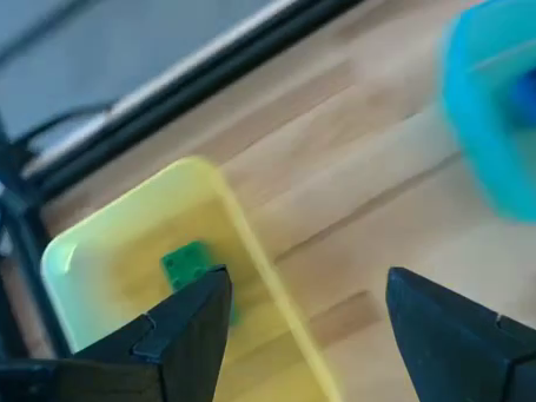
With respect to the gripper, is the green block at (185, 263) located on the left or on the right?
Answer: I'm going with left.
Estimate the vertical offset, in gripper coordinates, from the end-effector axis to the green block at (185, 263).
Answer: Go 6.6cm down.
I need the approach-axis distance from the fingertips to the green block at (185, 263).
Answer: Approx. 14.0cm.
